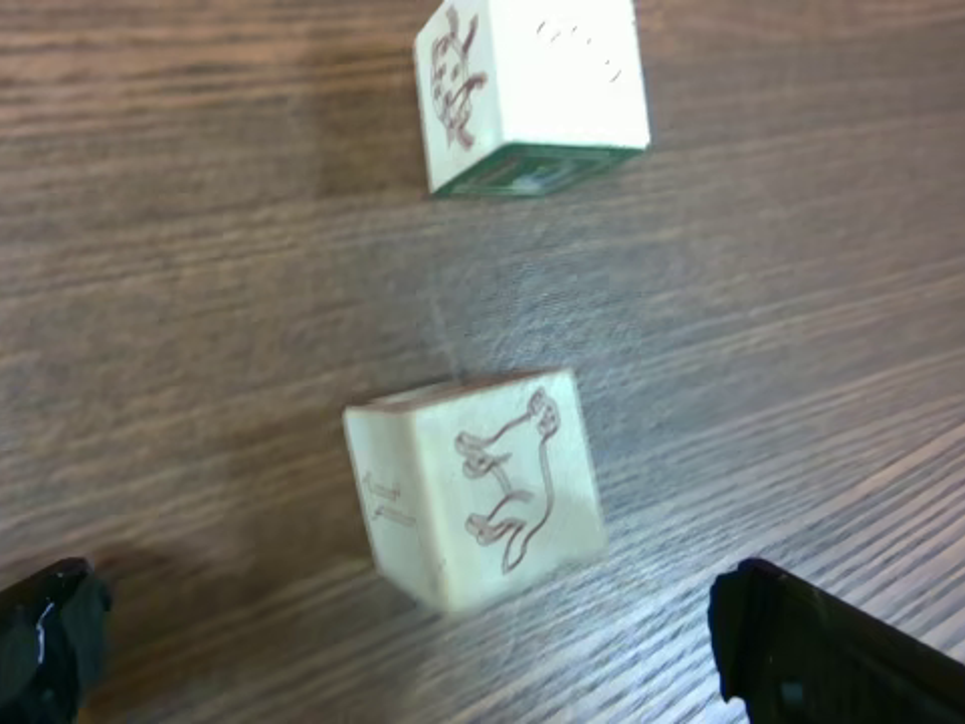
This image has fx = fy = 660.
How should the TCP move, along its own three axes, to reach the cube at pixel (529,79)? Right: 18 mm; up: 67 mm; forward: 40 mm.
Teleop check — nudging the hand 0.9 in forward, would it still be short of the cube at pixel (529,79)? Yes.
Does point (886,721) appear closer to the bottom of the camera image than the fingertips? Yes.
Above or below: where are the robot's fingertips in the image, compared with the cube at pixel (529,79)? Below.
